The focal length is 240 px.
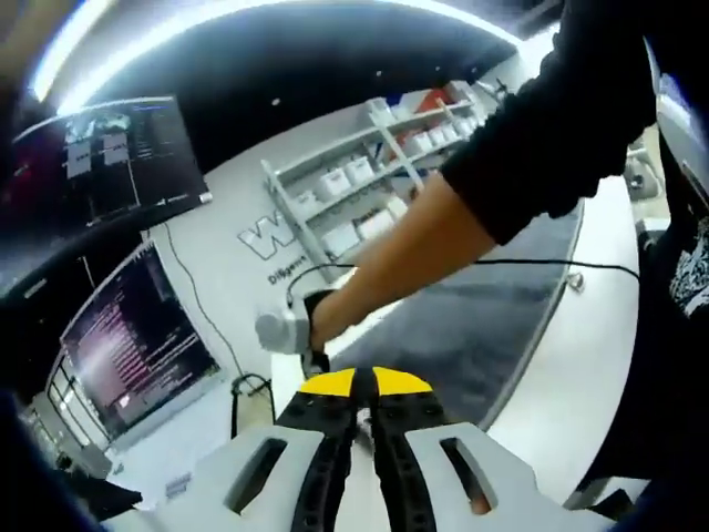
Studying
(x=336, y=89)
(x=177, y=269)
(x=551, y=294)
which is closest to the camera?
(x=551, y=294)

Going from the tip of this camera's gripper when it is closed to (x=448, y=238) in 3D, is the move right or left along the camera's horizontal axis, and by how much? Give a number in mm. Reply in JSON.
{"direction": "right", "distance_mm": 89}

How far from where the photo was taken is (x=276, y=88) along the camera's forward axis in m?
1.972

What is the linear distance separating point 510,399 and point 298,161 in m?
2.479

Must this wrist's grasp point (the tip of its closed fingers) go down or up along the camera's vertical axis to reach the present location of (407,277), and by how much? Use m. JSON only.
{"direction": "up", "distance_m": 0.037}

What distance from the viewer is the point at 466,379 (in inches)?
8.61

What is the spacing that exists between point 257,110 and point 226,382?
289.4cm

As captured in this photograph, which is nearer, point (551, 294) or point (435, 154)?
point (551, 294)

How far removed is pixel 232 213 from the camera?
2487mm

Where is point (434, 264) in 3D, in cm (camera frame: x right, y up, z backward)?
(7.9, 0.1, -23.3)

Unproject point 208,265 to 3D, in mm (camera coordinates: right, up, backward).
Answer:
(-1705, -2, -2299)

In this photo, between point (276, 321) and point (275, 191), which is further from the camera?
point (275, 191)

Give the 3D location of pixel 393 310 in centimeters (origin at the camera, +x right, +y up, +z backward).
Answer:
(7.7, -9.8, -49.9)

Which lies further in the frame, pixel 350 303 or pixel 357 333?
pixel 357 333

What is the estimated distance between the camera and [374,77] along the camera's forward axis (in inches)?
105.31

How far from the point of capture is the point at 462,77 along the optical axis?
372.1 cm

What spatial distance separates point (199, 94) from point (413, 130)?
3220 mm

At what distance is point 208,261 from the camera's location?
230.6cm

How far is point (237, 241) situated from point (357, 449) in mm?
2725

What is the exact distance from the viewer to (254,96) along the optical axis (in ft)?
6.247

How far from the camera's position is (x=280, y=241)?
2.698 metres

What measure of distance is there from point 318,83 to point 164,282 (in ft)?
10.090

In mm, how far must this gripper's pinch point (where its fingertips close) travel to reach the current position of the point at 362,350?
317

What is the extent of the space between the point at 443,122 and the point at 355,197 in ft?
8.173

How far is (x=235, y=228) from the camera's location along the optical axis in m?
2.492

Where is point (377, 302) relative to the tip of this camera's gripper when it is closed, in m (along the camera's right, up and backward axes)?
(0.026, 0.006, -0.158)

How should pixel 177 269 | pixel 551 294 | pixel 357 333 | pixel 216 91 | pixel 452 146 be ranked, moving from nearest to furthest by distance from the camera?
1. pixel 551 294
2. pixel 357 333
3. pixel 216 91
4. pixel 177 269
5. pixel 452 146
